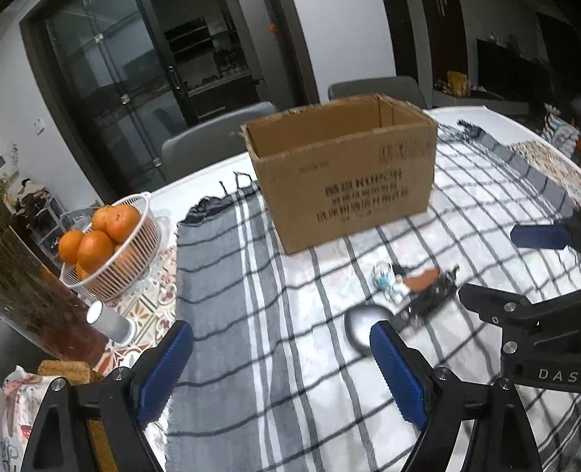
[request] I'd like the distance from the camera to the point at column 99, row 132. Report lengths in cm. Round it.
[reply] 113
[request] Is the point at column 82, row 230 at a shallower depth than the point at column 397, row 370?
[reply] No
[request] Distance from camera to the point at column 224, row 87: does it exceed 100 centimetres?
[reply] Yes
[request] Can you tell how far the point at column 319, row 293 is from the camera? Report lengths in cm. Round it.
[reply] 29
[request] Please report the distance between the lens and the point at column 406, row 93. Report lengths in cm. Round it.
[reply] 68
